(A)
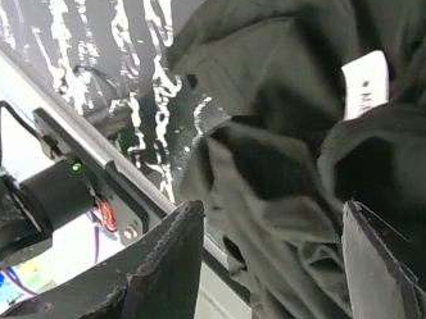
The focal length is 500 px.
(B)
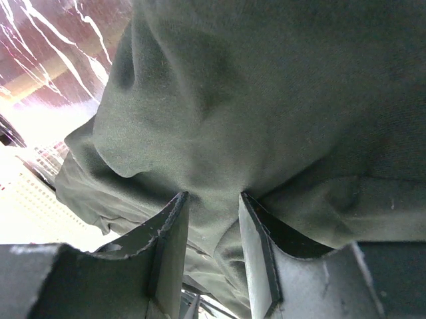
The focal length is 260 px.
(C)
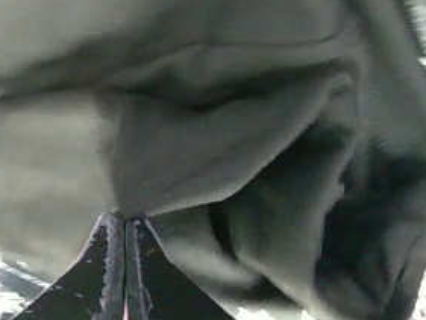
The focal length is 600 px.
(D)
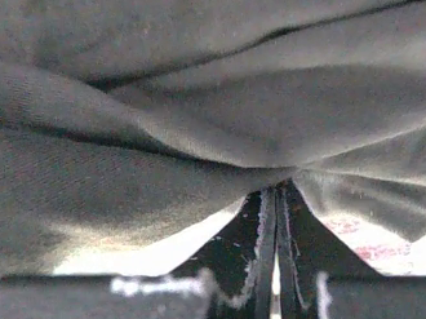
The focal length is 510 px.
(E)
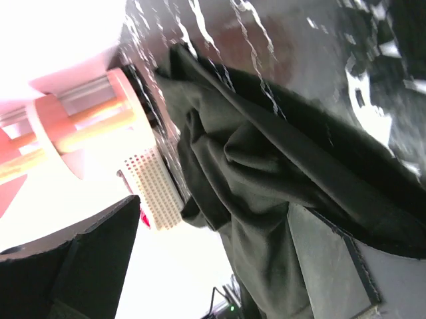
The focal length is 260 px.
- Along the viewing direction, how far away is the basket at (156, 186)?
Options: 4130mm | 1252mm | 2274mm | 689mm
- 689mm
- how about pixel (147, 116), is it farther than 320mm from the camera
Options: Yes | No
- Yes
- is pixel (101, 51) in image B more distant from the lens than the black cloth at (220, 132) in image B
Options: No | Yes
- Yes
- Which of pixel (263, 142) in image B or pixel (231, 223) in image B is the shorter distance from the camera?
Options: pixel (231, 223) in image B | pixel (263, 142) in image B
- pixel (263, 142) in image B
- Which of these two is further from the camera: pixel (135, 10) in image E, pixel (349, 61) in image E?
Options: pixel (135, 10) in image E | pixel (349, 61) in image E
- pixel (135, 10) in image E
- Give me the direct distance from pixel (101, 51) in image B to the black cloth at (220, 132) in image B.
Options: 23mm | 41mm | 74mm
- 74mm
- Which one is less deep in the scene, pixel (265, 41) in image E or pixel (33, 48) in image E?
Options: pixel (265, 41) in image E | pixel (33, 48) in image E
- pixel (265, 41) in image E
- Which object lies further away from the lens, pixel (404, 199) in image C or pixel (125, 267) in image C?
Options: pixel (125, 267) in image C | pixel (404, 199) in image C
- pixel (404, 199) in image C
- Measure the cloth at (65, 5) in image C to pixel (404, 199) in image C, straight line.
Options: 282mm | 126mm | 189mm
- 126mm
